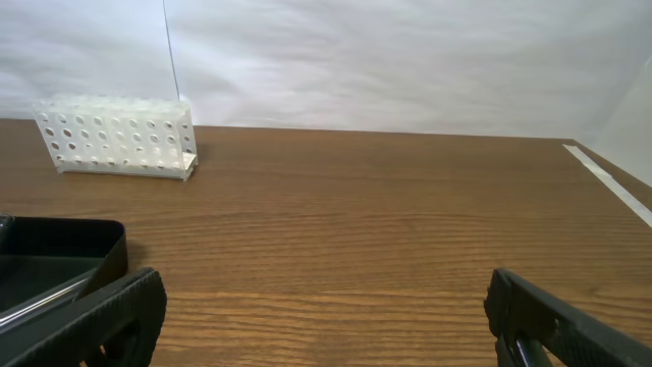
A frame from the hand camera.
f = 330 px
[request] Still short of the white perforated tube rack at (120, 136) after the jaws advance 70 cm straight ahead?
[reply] No.
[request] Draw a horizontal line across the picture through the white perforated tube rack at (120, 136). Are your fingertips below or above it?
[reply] The fingertips appear below the white perforated tube rack at (120, 136) in the picture.
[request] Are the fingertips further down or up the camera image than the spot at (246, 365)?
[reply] The fingertips are further up in the camera image.
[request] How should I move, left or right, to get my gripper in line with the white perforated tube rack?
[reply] Hmm, left.
